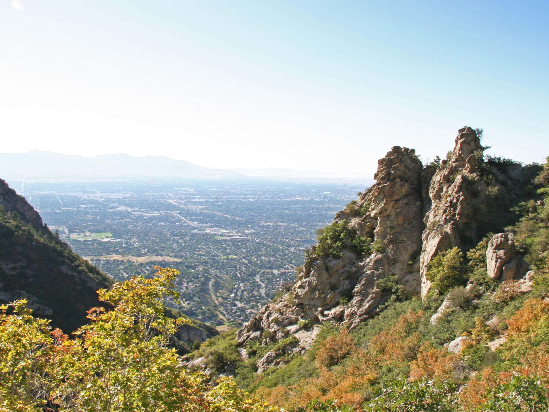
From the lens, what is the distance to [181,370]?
9.85 metres

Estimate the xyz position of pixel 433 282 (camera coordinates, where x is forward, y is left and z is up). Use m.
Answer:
(16.83, -8.90, -4.28)

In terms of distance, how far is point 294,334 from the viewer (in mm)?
22642

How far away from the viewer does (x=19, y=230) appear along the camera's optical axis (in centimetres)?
4891

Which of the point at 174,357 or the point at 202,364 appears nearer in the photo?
the point at 174,357

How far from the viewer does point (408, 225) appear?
21.9 metres

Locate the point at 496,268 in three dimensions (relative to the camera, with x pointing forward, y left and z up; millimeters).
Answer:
(14622, -10732, -3042)

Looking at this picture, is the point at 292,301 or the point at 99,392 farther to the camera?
the point at 292,301

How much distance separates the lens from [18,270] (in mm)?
43349

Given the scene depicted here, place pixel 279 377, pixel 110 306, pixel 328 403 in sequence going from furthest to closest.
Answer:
pixel 110 306 → pixel 279 377 → pixel 328 403

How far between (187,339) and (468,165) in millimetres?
51780

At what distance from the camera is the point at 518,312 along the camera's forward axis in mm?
10915

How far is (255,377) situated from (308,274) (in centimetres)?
812

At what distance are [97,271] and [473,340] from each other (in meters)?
61.4

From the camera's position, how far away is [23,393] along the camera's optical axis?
801 centimetres

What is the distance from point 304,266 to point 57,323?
36981mm

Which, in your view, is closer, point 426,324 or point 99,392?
point 99,392

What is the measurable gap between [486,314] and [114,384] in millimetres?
14292

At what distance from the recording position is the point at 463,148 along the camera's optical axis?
20389mm

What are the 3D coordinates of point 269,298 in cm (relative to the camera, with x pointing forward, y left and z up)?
(7948, 124, -2445)

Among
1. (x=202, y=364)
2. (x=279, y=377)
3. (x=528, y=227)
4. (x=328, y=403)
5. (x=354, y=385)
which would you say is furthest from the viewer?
(x=202, y=364)

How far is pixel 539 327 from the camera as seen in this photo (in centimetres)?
950

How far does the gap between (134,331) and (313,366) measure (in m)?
11.6
